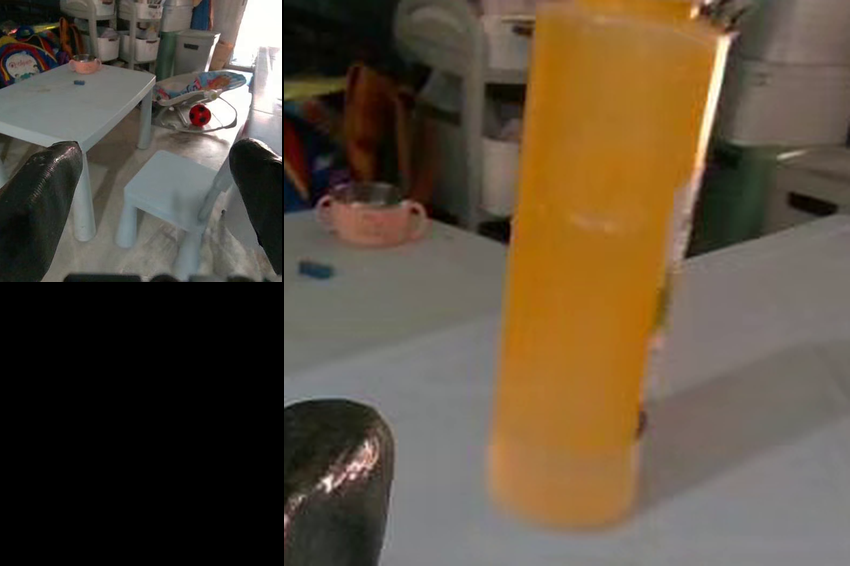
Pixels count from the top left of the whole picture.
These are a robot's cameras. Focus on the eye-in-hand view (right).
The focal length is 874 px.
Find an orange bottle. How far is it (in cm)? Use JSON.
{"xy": [592, 242], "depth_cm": 24.6}
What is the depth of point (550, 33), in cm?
23.2
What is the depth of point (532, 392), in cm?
26.8
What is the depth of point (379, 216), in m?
1.237
